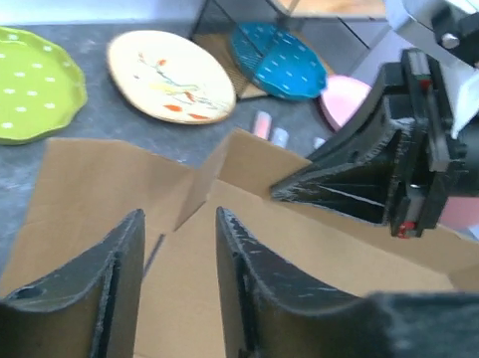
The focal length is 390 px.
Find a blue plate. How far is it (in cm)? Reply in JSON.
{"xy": [290, 72], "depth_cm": 70.8}
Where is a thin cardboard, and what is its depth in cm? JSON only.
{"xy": [93, 181], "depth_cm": 27.7}
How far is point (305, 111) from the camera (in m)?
0.69
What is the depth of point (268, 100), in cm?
67.2
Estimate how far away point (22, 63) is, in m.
0.51
